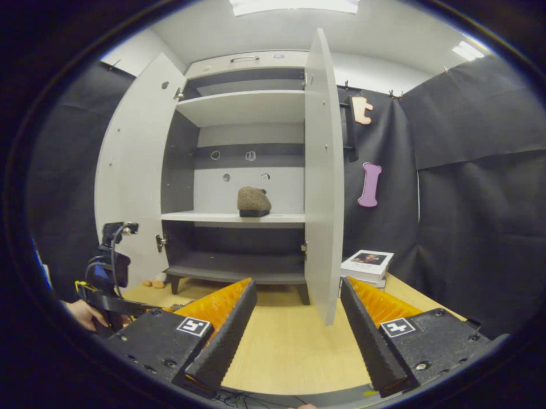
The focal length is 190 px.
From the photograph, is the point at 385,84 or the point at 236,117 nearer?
the point at 236,117

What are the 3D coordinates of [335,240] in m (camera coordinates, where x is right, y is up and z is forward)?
(0.083, -0.055, 0.228)

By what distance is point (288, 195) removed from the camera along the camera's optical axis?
2.483 feet

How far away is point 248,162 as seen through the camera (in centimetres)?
76.4

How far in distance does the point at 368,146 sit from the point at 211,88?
0.922 m

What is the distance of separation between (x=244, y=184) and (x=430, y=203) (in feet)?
3.332

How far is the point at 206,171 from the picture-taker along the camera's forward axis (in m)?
0.777

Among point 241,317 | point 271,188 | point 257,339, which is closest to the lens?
point 241,317

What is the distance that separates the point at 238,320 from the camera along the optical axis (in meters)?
0.091

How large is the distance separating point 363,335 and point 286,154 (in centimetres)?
75.7

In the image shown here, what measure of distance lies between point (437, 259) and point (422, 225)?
0.267 m

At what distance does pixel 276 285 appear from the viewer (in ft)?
2.030

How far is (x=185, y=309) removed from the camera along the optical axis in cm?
8.7

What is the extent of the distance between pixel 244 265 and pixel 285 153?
533 mm

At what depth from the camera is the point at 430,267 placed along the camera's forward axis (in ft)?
2.259

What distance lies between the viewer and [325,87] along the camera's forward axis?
0.250 meters

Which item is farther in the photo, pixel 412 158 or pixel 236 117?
pixel 412 158

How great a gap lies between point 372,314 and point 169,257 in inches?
24.71

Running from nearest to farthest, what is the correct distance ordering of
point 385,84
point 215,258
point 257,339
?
point 257,339
point 215,258
point 385,84

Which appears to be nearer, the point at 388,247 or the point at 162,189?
the point at 162,189

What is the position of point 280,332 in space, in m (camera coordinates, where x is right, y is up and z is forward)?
(0.003, -0.368, 0.355)

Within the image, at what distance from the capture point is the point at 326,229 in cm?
26.6

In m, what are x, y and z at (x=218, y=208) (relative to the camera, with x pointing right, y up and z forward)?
(-0.242, -0.017, 0.781)
